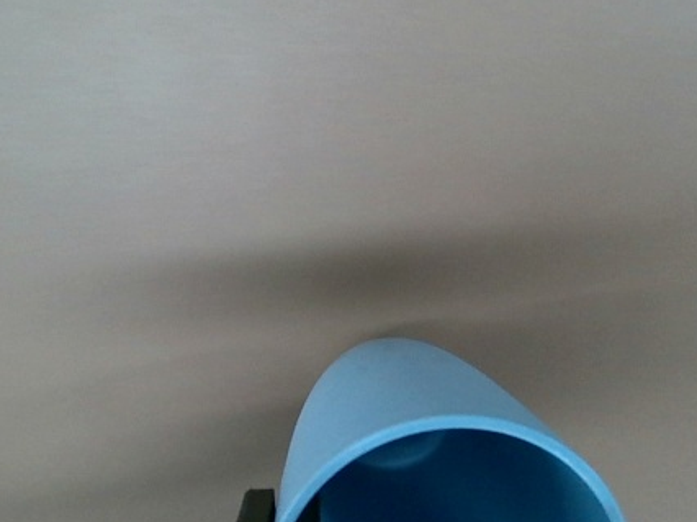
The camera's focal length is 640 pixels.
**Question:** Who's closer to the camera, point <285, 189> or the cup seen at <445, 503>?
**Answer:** the cup seen at <445, 503>

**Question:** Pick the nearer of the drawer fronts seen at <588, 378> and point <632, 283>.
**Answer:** not in this picture

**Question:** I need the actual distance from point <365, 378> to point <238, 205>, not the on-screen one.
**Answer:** 118 millimetres

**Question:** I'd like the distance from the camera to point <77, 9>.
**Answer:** 249 millimetres

